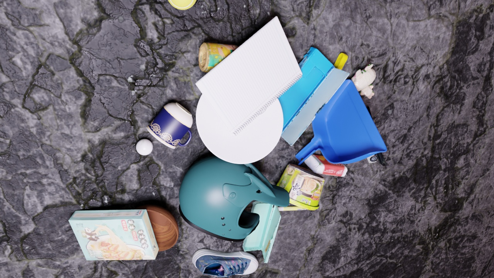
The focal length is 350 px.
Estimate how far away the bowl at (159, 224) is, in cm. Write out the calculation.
Edges: (145, 205), (168, 249)
Physical size ≈ 13.4 cm
Size in the image = √((168 - 145)² + (249 - 205)²) = 50 px
Distance from the camera = focal length × physical size / size in the image = 350 × 13.4 / 50 = 93.8 cm
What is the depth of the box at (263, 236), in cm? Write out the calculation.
Edges: (278, 208), (263, 262)
Physical size ≈ 17.6 cm
Size in the image = √((278 - 263)² + (262 - 208)²) = 56 px
Distance from the camera = focal length × physical size / size in the image = 350 × 17.6 / 56 = 110.0 cm
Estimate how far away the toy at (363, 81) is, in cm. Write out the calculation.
Edges: (369, 64), (369, 98)
Physical size ≈ 10.0 cm
Size in the image = 98 - 64 = 34 px
Distance from the camera = focal length × physical size / size in the image = 350 × 10.0 / 34 = 102.9 cm
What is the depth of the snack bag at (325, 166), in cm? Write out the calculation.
Edges: (306, 158), (345, 175)
Physical size ≈ 13.0 cm
Size in the image = √((345 - 306)² + (175 - 158)²) = 43 px
Distance from the camera = focal length × physical size / size in the image = 350 × 13.0 / 43 = 105.8 cm
